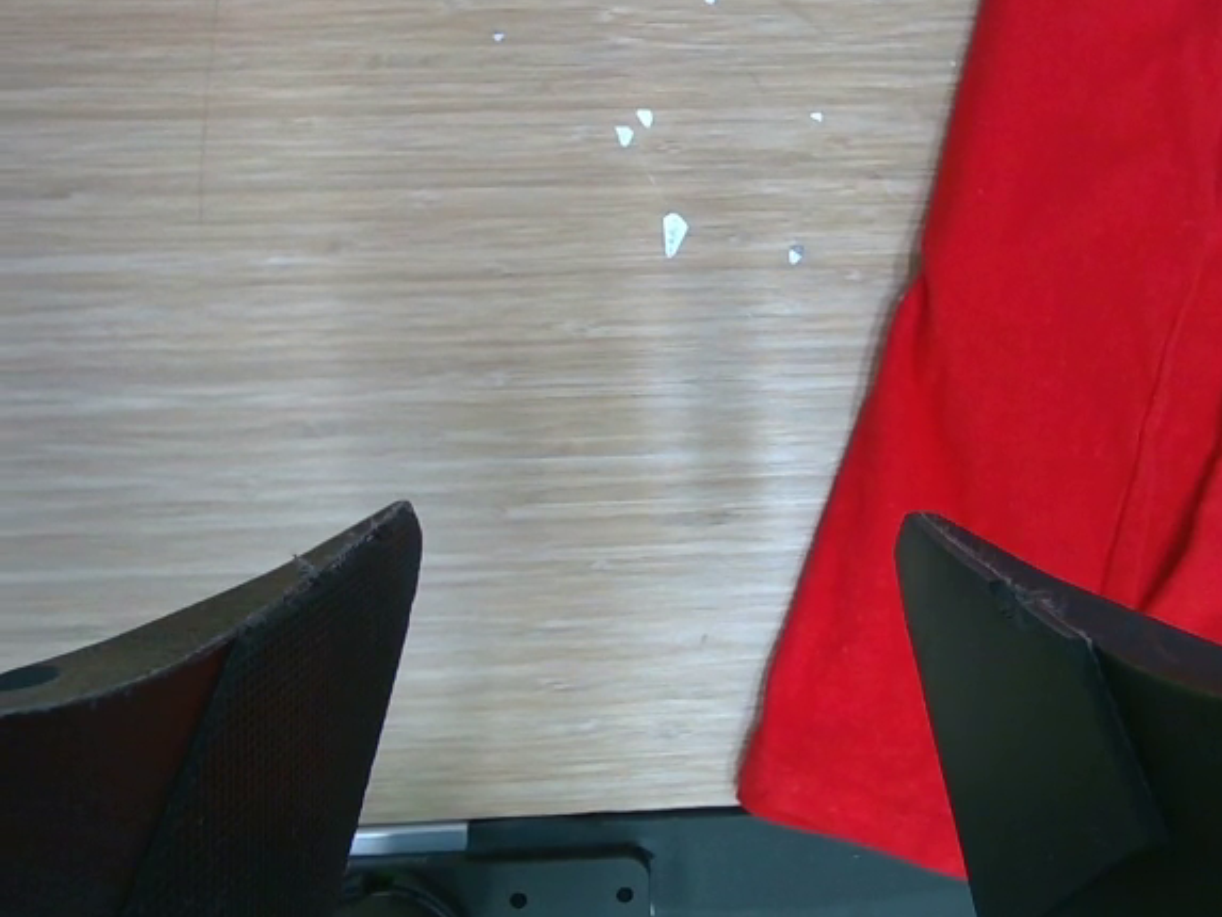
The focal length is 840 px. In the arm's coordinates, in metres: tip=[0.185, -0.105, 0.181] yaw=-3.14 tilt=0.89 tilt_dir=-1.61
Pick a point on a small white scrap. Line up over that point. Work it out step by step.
Small white scrap: at (674, 227)
Going straight down, the gripper lands at: (647, 481)
Error right in the image ≈ 0.010 m
Error up in the image ≈ 0.097 m
Image right, in the arm's axes = (cos(yaw), sin(yaw)) = (cos(-3.14), sin(-3.14)) = (-1.000, -0.002)
Image up, in the arm's axes = (-sin(yaw), cos(yaw)) = (0.002, -1.000)
Move = error right * image right + error up * image up = 0.010 * (-1.000, -0.002) + 0.097 * (0.002, -1.000) = (-0.010, -0.097) m
Goal = tip + move = (0.185, -0.105) + (-0.010, -0.097) = (0.175, -0.202) m
Length of the move = sqrt((-0.010)^2 + (-0.097)^2) = 0.098 m
Already lined up (within 0.02 m)? 0.098 >= 0.02, so no
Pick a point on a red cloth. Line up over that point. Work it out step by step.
Red cloth: at (1120, 382)
Going straight down, the gripper lands at: (647, 481)
Error right in the image ≈ 0.183 m
Error up in the image ≈ 0.039 m
Image right, in the arm's axes = (cos(yaw), sin(yaw)) = (cos(-3.14), sin(-3.14)) = (-1.000, -0.002)
Image up, in the arm's axes = (-sin(yaw), cos(yaw)) = (0.002, -1.000)
Move = error right * image right + error up * image up = 0.183 * (-1.000, -0.002) + 0.039 * (0.002, -1.000) = (-0.183, -0.039) m
Goal = tip + move = (0.185, -0.105) + (-0.183, -0.039) = (0.002, -0.144) m
Length of the move = sqrt((-0.183)^2 + (-0.039)^2) = 0.187 m
Already lined up (within 0.02 m)? 0.187 >= 0.02, so no
